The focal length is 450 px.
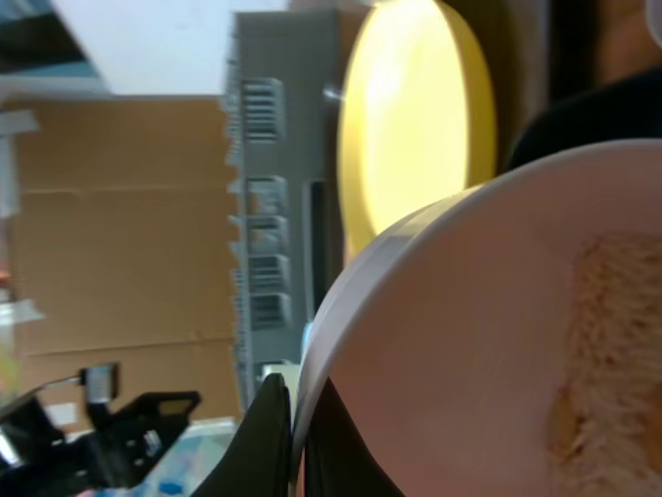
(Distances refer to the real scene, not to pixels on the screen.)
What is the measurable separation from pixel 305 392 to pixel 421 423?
0.220 ft

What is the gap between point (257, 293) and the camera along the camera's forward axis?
449mm

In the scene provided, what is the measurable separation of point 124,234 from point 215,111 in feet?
1.22

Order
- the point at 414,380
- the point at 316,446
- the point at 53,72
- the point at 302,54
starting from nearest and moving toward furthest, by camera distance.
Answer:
the point at 316,446 < the point at 414,380 < the point at 302,54 < the point at 53,72

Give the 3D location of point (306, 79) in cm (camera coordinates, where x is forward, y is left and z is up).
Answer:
(43.6, 2.4, 16.5)

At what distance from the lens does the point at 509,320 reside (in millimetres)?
131

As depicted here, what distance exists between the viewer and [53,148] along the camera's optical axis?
1.00 m

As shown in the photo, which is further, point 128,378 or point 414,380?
point 128,378

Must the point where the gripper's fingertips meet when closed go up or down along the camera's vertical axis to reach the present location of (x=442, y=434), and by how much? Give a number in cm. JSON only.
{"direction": "down", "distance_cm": 2.0}

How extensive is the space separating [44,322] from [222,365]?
1.428ft

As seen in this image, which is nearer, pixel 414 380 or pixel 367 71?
pixel 414 380

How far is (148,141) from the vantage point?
1.04 m

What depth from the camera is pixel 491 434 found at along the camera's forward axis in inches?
5.45

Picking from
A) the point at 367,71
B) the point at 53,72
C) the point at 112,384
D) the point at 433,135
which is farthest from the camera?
the point at 53,72

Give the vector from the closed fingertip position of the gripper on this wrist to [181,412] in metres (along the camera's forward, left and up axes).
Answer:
(0.457, 0.181, -0.173)

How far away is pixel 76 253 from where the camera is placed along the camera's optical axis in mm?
1012

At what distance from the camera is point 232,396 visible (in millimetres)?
1097

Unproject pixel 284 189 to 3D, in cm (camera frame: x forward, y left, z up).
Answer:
(44.3, 4.7, 5.8)

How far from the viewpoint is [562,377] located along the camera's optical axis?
0.14 m

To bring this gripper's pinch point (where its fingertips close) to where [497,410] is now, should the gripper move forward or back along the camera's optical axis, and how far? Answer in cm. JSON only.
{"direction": "forward", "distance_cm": 4.4}

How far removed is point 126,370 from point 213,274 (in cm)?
31.3

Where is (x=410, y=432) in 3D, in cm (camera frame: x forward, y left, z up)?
(13.2, -2.3, -5.3)

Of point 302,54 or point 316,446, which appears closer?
point 316,446

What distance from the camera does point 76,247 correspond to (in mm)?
1011

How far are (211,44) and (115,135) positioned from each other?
39.7 centimetres

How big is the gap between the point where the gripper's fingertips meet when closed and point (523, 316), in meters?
0.07
